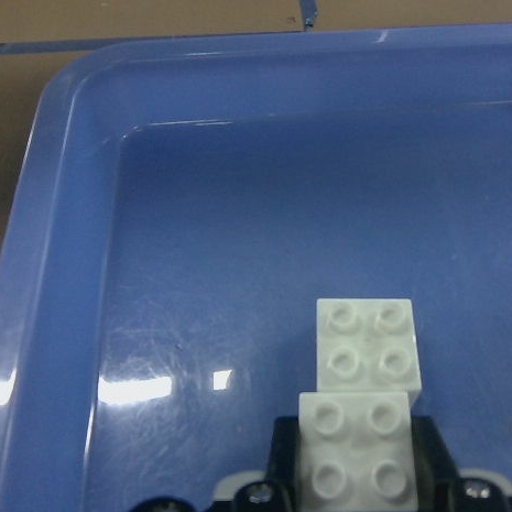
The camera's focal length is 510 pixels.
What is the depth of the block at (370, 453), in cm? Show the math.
Actual size ≈ 3.1 cm
Endpoints: (300, 453), (412, 453)
Size in the image = 412 - 300 = 112 px
Depth = focal length * actual size / size in the image = 510 * 3.1 / 112 = 14.1 cm
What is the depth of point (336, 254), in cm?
20.7
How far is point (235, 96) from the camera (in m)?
0.240
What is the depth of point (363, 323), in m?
0.168
